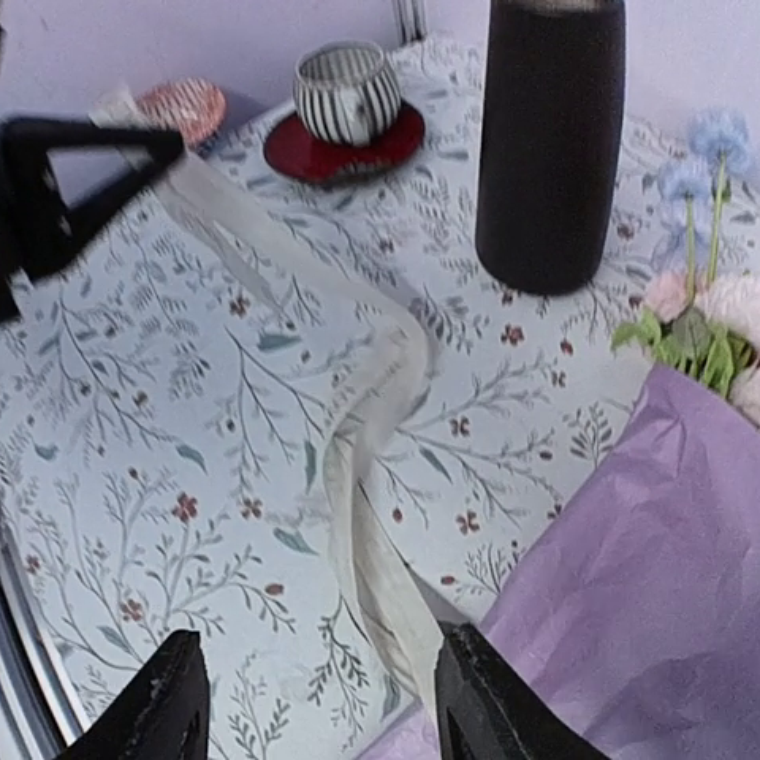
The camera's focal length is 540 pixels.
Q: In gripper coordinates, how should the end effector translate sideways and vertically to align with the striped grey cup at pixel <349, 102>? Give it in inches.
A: 1.2 inches right / 4.7 inches up
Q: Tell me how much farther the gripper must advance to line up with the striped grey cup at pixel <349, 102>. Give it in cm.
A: approx. 41.1 centimetres
